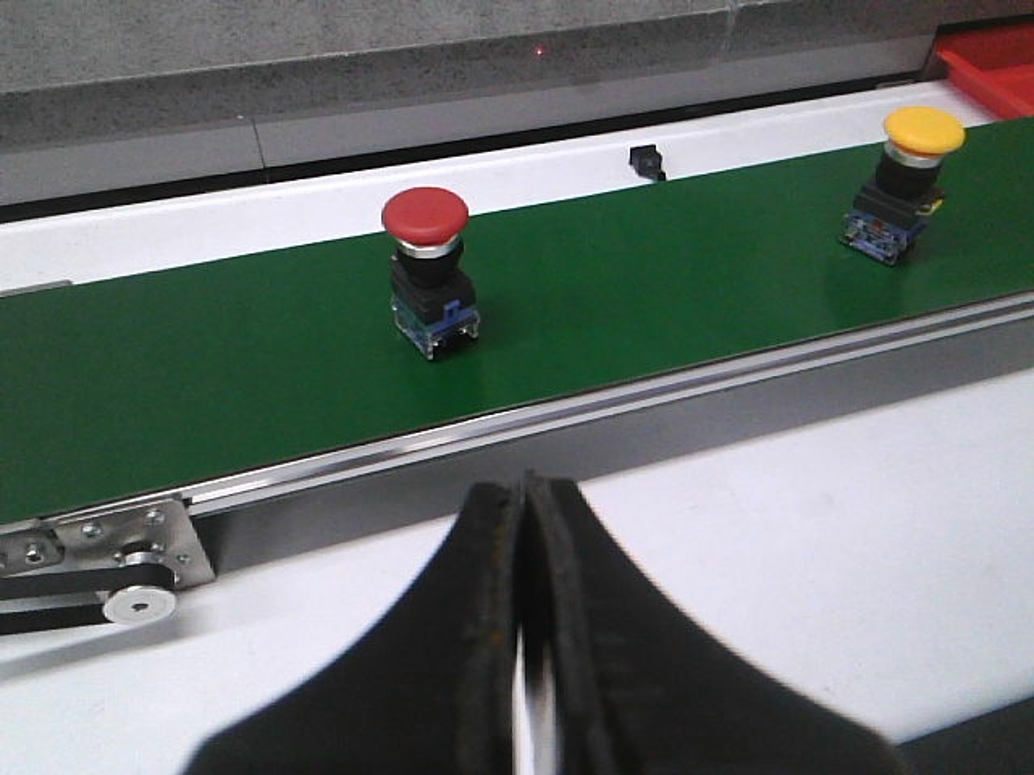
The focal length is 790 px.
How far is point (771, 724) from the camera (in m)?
0.061
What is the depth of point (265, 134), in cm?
58.6
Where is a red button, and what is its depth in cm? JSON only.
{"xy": [425, 217], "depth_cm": 32.8}
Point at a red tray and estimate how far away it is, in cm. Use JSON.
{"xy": [989, 60], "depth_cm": 73.1}
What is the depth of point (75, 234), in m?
0.561
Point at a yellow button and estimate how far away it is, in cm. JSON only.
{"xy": [921, 129], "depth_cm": 38.2}
